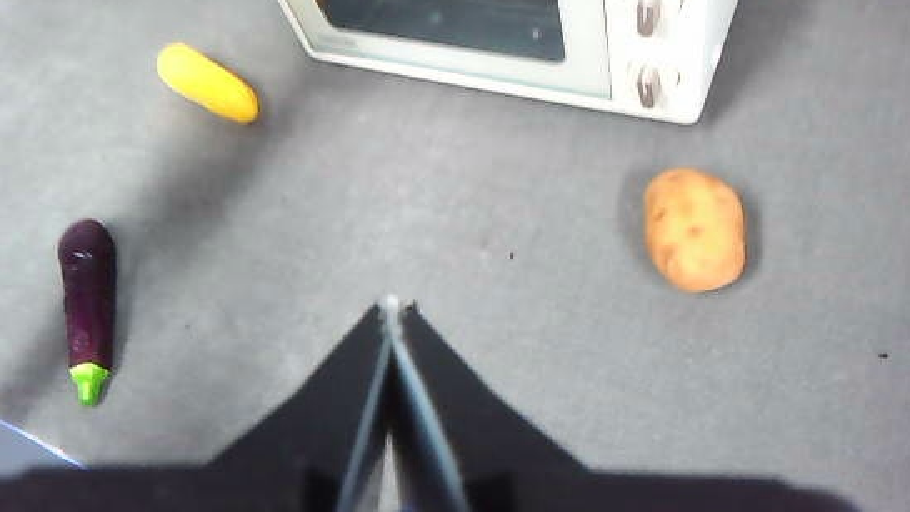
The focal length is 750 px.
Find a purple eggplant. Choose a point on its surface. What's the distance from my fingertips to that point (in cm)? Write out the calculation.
Where the fingertips would meet: at (397, 321), depth: about 13.4 cm
Purple eggplant: at (87, 309), depth: about 61.9 cm
Forward = object depth - fingertip depth = 61.9 - 13.4 = 48.5 cm
Right of the fingertips: about -25.5 cm
Down from the fingertips: about 8.3 cm
Total distance = sqrt(forward^2 + right^2 + down^2) = sqrt(48.5^2 + (-25.5)^2 + 8.3^2) = 55.4 cm
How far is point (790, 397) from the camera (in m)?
0.48
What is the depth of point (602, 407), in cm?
50.5
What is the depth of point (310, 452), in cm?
8.1
